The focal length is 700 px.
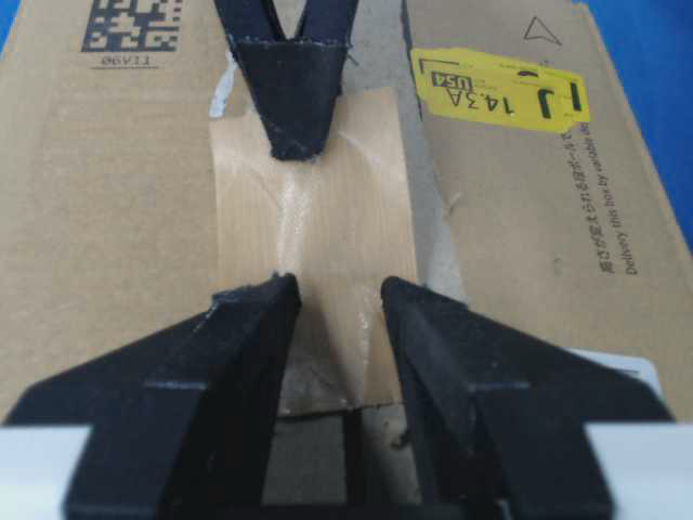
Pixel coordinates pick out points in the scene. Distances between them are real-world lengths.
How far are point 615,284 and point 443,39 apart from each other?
0.335 ft

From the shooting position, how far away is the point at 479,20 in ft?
0.818

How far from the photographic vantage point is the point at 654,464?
0.261ft

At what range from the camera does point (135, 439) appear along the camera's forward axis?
0.085m

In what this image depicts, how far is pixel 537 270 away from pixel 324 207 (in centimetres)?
6.2

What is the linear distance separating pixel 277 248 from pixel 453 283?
4.7cm

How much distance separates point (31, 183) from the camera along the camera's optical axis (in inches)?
7.72

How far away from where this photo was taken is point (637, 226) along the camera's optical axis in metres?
0.210

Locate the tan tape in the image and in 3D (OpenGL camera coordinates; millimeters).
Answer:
[313, 272], at (-7, -1, -178)

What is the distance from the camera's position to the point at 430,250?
0.629 ft

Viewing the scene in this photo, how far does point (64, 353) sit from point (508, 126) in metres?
0.147

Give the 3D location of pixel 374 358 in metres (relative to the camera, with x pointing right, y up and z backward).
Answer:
(0.008, -0.021, -0.171)

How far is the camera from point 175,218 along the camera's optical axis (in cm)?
19.1

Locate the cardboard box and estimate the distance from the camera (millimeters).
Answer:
(108, 217), 190 millimeters

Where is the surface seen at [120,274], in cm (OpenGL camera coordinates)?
(-5.7, -0.1, -18.1)

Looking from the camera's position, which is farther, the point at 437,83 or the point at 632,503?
the point at 437,83

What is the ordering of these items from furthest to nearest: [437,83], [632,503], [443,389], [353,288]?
[437,83] → [353,288] → [443,389] → [632,503]

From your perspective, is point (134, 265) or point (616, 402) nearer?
point (616, 402)

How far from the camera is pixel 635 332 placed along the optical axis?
188 millimetres
